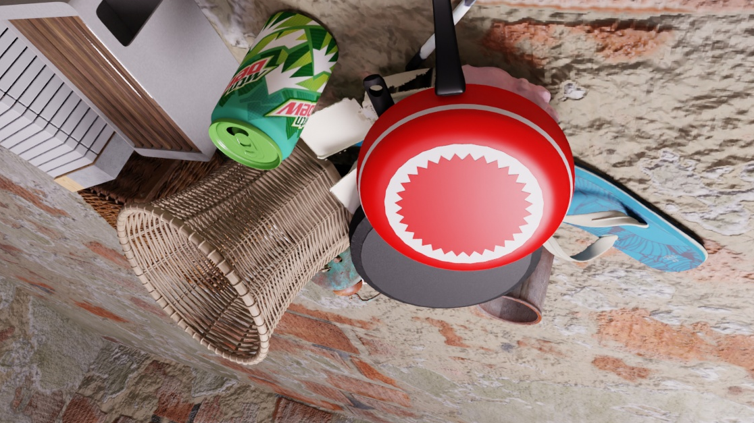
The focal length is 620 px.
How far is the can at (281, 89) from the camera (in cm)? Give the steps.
Edge pixels: (311, 17), (236, 162)
Real size: about 16.2 cm
Apparent size = sqrt((311 - 236)^2 + (162 - 17)^2) = 163 px
Depth = focal length * real size / apparent size = 620 * 16.2 / 163 = 61.6 cm
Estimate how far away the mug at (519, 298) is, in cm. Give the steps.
Edge pixels: (488, 314), (553, 255)
Real size: about 12.1 cm
Apparent size = sqrt((553 - 488)^2 + (314 - 255)^2) = 88 px
Depth = focal length * real size / apparent size = 620 * 12.1 / 88 = 85.2 cm
